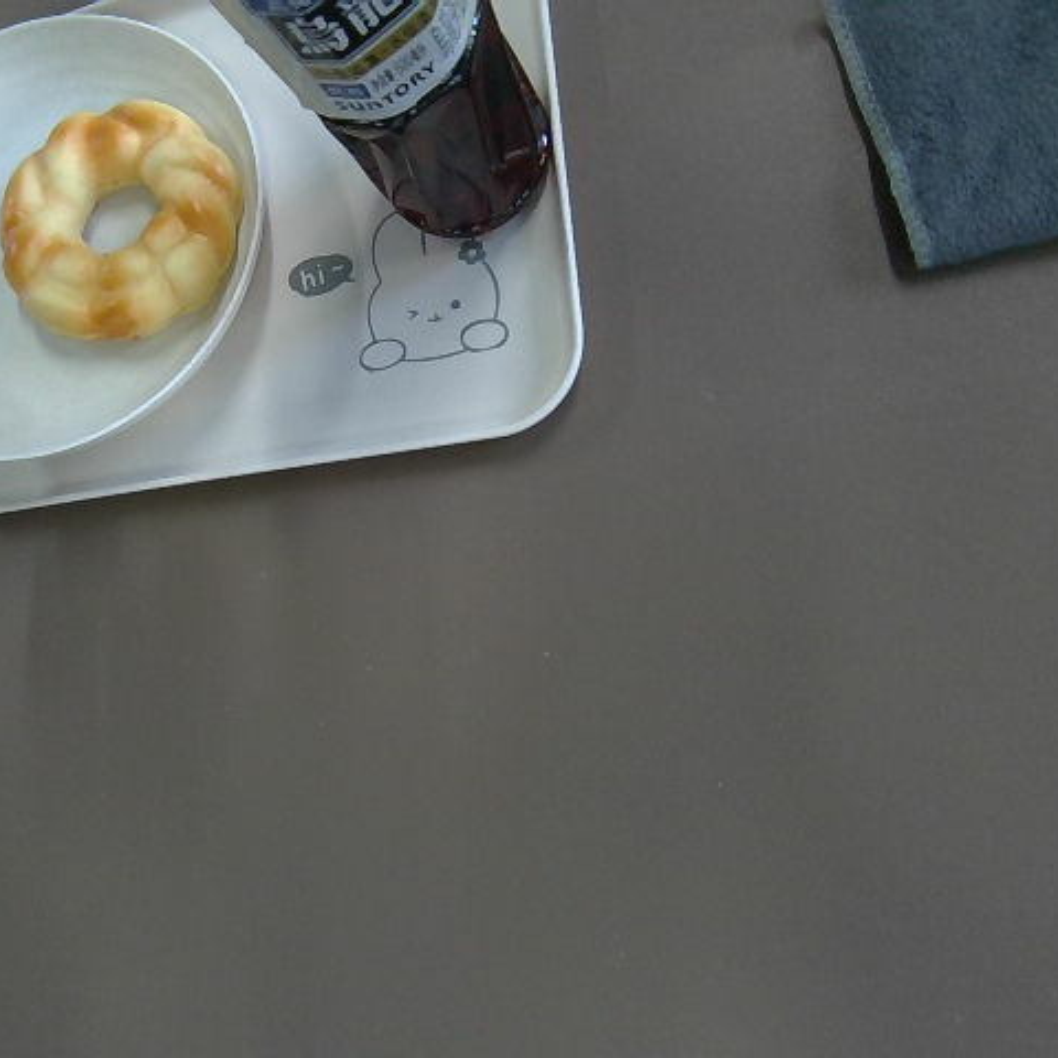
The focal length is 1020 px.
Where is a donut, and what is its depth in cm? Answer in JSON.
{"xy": [82, 292], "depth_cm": 40.3}
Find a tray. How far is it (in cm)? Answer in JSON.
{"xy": [311, 380], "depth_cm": 40.6}
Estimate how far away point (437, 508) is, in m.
0.385
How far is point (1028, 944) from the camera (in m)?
0.306
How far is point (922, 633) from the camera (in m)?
0.324
